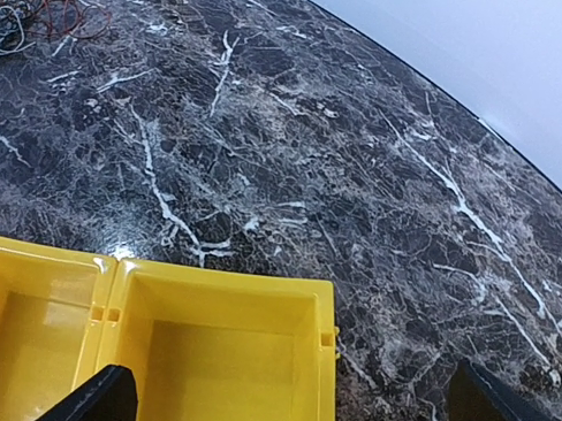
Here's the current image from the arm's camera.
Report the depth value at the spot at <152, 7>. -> Approx. 0.499 meters
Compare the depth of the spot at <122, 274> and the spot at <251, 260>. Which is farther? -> The spot at <251, 260>
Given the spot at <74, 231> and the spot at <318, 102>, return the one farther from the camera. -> The spot at <318, 102>
